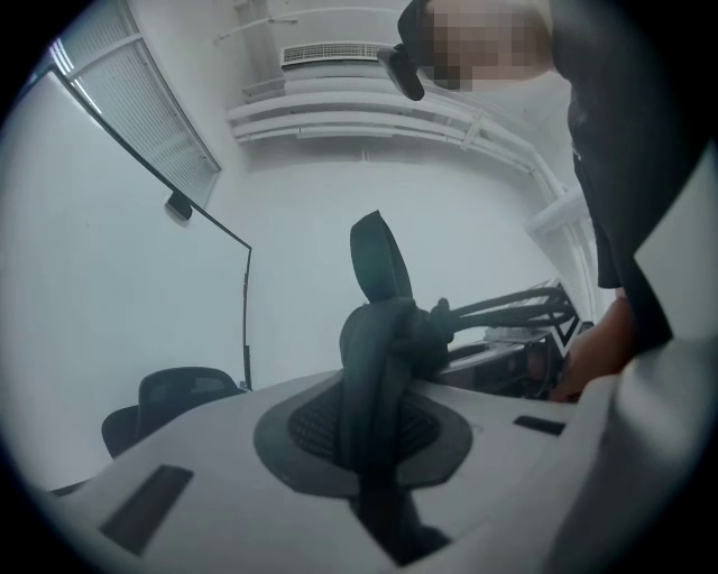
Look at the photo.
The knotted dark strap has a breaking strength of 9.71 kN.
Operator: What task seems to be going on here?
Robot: Possibly handling or setting up equipment
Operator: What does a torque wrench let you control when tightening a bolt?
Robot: It lets you control how much turning force is applied to the bolt.
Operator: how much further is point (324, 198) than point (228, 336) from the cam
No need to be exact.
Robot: 0.53 metres
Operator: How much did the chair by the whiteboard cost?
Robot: The photo gives no way to tell what the chair cost.
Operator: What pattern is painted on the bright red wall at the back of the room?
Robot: The back wall is plain white, not red.
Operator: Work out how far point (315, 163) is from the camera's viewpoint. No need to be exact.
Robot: 1.35 metres
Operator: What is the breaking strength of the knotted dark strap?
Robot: 9.71 kN
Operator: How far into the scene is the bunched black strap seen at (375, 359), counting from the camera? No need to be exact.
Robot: 0.09 metres
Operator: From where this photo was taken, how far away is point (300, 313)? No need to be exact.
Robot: 1.04 metres
